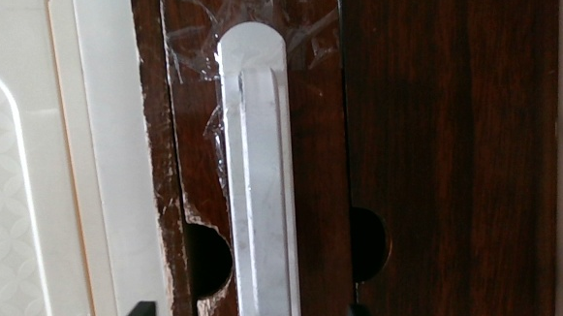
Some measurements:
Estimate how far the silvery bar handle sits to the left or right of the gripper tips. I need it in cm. right: 0.6
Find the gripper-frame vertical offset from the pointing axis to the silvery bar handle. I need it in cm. up: 3.2
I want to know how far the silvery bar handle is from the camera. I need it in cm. 16.6
